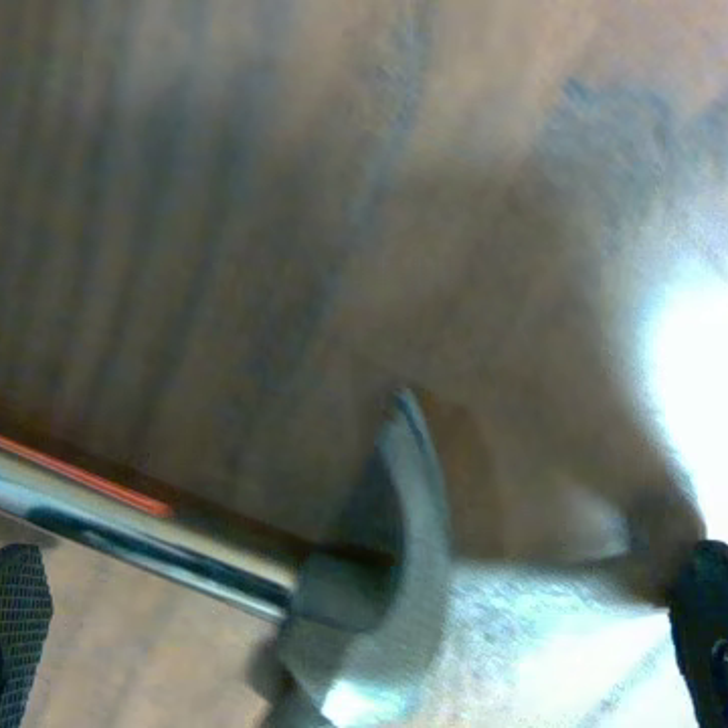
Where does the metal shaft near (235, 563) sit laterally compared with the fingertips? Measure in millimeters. For the metal shaft near (235, 563): 14 millimeters left.
